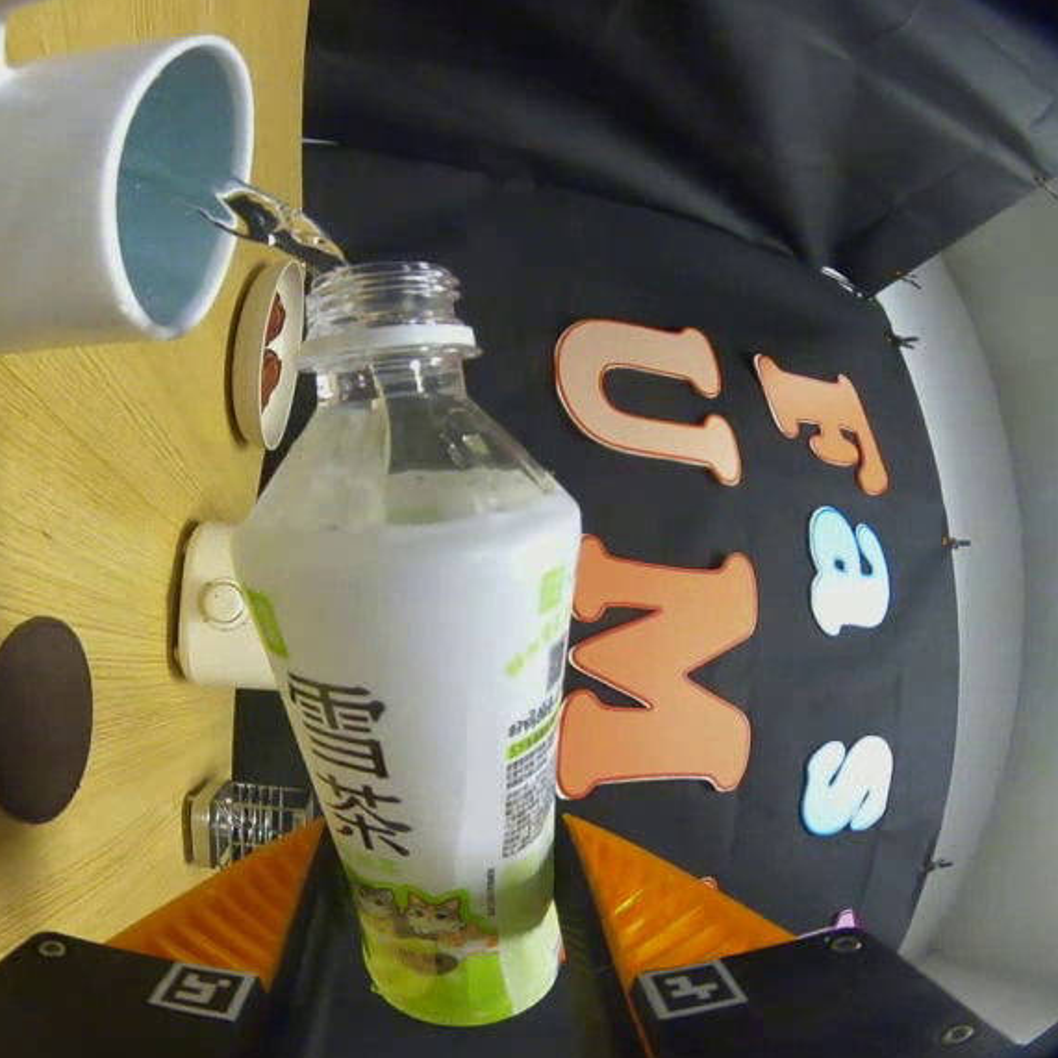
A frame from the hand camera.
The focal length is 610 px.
The direction the round dark brown coaster seen at (37, 680) must move sideways to be horizontally centred in the image is right.
the depth move for the round dark brown coaster seen at (37, 680) to reach the bottle seen at (408, 536), relative to the camera, is closer
Carrying the bottle seen at (408, 536) to the round dark brown coaster seen at (37, 680) means a horizontal move to the left in the frame.
